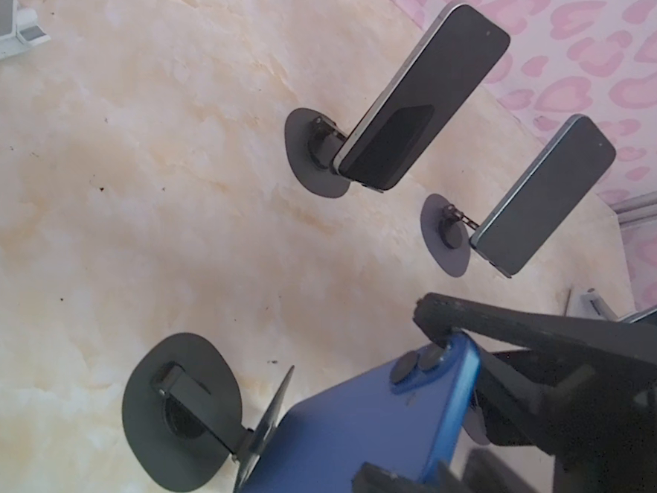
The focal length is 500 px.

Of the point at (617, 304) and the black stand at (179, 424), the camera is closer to the black stand at (179, 424).
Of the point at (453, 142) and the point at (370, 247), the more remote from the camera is the point at (453, 142).
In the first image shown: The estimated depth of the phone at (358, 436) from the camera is two hundred fifteen millimetres.
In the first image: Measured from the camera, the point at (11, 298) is two hundred fifty-two millimetres away.
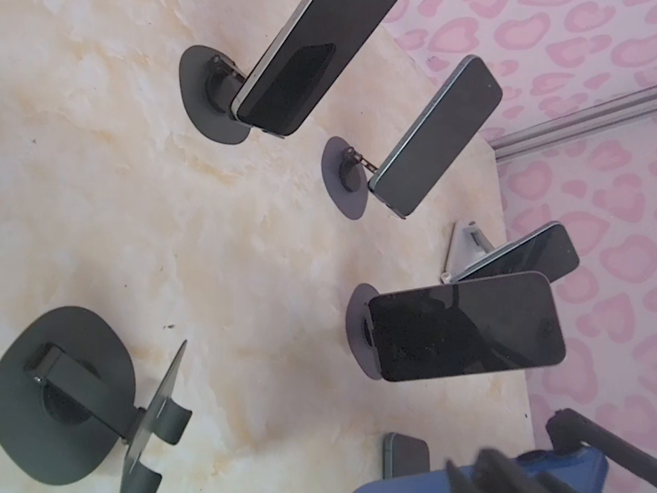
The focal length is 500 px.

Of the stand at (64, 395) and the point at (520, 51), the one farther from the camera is the point at (520, 51).
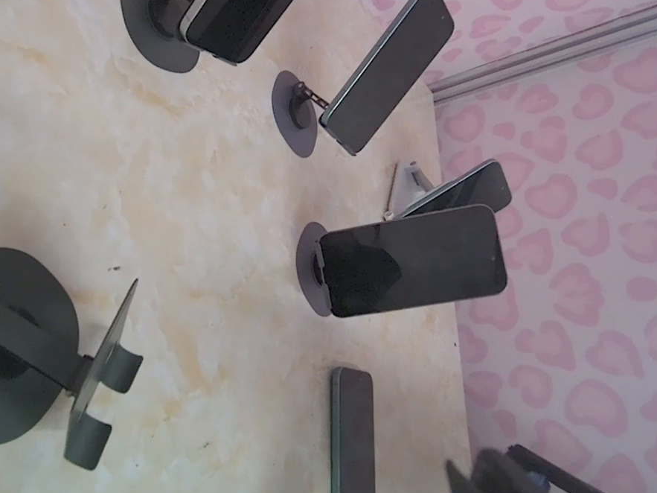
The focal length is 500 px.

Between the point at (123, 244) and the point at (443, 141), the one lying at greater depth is the point at (443, 141).
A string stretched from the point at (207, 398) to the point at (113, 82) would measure two hundred fourteen millimetres.
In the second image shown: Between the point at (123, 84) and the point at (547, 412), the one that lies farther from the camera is the point at (547, 412).
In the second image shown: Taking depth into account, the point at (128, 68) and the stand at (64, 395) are two hundred thirteen millimetres apart.
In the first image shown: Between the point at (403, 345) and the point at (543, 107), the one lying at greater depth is the point at (543, 107).
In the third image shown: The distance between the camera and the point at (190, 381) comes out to three hundred thirty-eight millimetres.
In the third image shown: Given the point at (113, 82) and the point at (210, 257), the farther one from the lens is the point at (210, 257).
